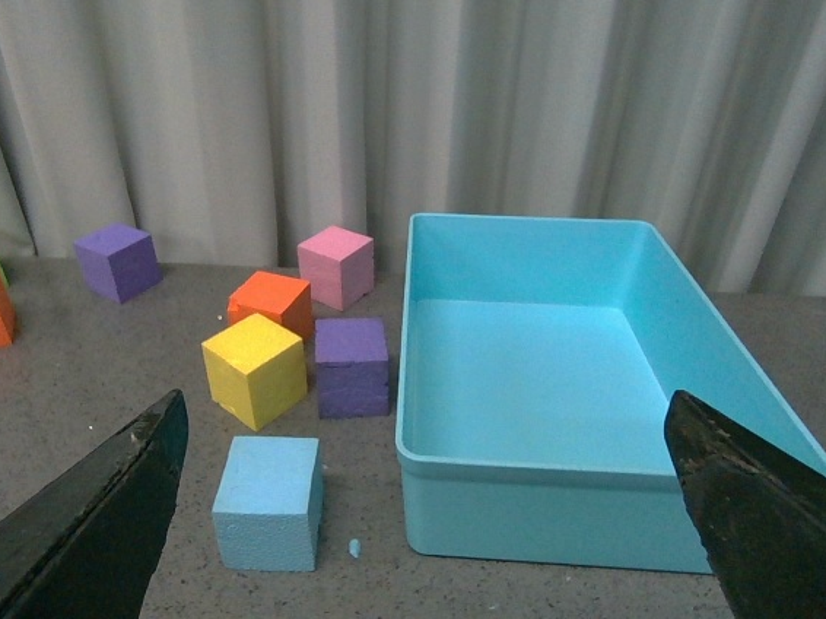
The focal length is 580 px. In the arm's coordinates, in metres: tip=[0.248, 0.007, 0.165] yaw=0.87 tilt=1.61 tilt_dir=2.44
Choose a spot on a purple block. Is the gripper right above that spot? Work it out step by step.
Purple block: pixel (355, 365)
Where the gripper would land: below the image
Offset right in the image ≈ -0.023 m
Offset up in the image ≈ 0.294 m
Image right, in the arm's axes = (cos(yaw), sin(yaw)) = (cos(0.87), sin(0.87)) = (0.645, 0.764)
Image up, in the arm's axes = (-sin(yaw), cos(yaw)) = (-0.764, 0.645)
Move = offset right × image right + offset up × image up = -0.023 × (0.645, 0.764) + 0.294 × (-0.764, 0.645) = (-0.239, 0.172) m
Goal = tip + move = (0.248, 0.007) + (-0.239, 0.172) = (0.009, 0.179) m
Distance to move = √((-0.239)² + 0.172²) = 0.294 m
Lined up (within 0.02 m)? 0.294 ≥ 0.02, so no
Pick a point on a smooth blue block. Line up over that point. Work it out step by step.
Smooth blue block: pixel (269, 501)
Where the gripper would land: below the image
Offset right in the image ≈ -0.073 m
Offset up in the image ≈ 0.169 m
Image right, in the arm's axes = (cos(yaw), sin(yaw)) = (cos(0.87), sin(0.87)) = (0.645, 0.764)
Image up, in the arm's axes = (-sin(yaw), cos(yaw)) = (-0.764, 0.645)
Move = offset right × image right + offset up × image up = -0.073 × (0.645, 0.764) + 0.169 × (-0.764, 0.645) = (-0.176, 0.053) m
Goal = tip + move = (0.248, 0.007) + (-0.176, 0.053) = (0.072, 0.060) m
Distance to move = √((-0.176)² + 0.053²) = 0.184 m
Lined up to begin with (within 0.02 m)? 0.184 ≥ 0.02, so no
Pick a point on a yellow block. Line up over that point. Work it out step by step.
Yellow block: pixel (254, 367)
Where the gripper would land: below the image
Offset right in the image ≈ -0.100 m
Offset up in the image ≈ 0.285 m
Image right, in the arm's axes = (cos(yaw), sin(yaw)) = (cos(0.87), sin(0.87)) = (0.645, 0.764)
Image up, in the arm's axes = (-sin(yaw), cos(yaw)) = (-0.764, 0.645)
Move = offset right × image right + offset up × image up = -0.100 × (0.645, 0.764) + 0.285 × (-0.764, 0.645) = (-0.282, 0.107) m
Goal = tip + move = (0.248, 0.007) + (-0.282, 0.107) = (-0.034, 0.114) m
Distance to move = √((-0.282)² + 0.107²) = 0.302 m
Lined up to begin with (within 0.02 m)? 0.302 ≥ 0.02, so no
